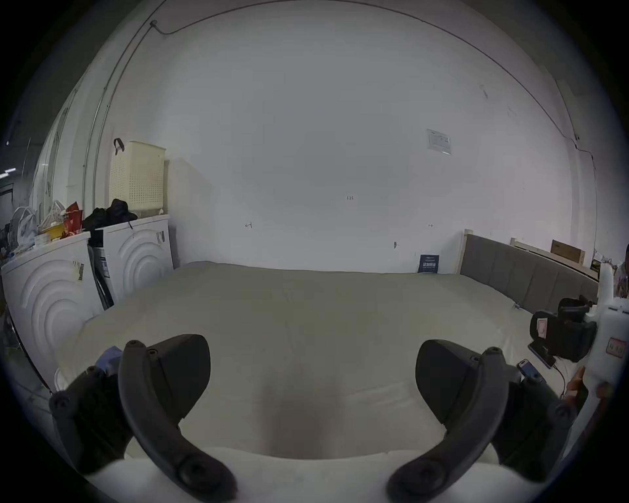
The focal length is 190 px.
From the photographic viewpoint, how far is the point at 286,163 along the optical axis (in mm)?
1069

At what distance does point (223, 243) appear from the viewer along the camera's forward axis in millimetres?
1184

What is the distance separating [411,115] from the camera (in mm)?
971

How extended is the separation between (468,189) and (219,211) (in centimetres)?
187.6

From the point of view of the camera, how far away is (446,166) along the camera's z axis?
1.054 meters

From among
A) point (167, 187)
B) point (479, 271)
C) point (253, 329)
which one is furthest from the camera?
point (167, 187)

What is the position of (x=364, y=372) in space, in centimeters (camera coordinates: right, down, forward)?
(12.8, 30.9, 40.1)

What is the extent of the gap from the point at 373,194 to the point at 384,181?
0.118 meters

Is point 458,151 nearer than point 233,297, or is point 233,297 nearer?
point 233,297

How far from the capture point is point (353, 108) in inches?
38.41

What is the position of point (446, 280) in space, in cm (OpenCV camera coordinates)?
(84.9, 18.4, 99.8)

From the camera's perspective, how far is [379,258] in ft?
3.976

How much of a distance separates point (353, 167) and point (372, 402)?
1163 mm

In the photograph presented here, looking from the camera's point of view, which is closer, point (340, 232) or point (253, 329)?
point (253, 329)

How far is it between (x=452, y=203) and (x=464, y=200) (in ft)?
0.453

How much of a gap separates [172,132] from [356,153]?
4.683 ft

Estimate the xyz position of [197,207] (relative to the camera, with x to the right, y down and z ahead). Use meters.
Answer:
(-0.829, -0.316, 1.125)

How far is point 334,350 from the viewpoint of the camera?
0.484 m

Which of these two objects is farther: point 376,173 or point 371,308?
point 376,173

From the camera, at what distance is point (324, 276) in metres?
1.055

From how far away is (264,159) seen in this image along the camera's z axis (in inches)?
41.70

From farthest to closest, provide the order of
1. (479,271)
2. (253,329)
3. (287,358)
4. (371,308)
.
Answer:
(479,271) → (371,308) → (253,329) → (287,358)

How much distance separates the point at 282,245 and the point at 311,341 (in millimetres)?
763
